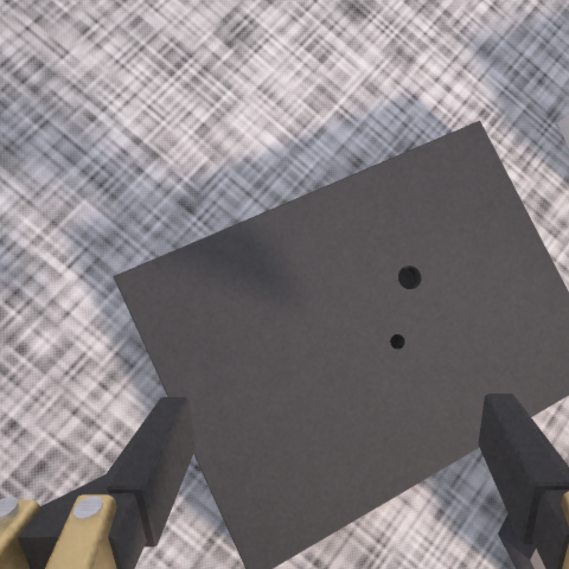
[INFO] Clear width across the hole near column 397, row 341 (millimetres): 5
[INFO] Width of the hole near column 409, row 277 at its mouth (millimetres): 8
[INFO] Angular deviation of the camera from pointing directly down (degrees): 8
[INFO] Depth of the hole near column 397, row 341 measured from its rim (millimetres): 8
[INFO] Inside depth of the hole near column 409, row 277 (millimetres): 6
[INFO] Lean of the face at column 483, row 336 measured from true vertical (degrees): 90
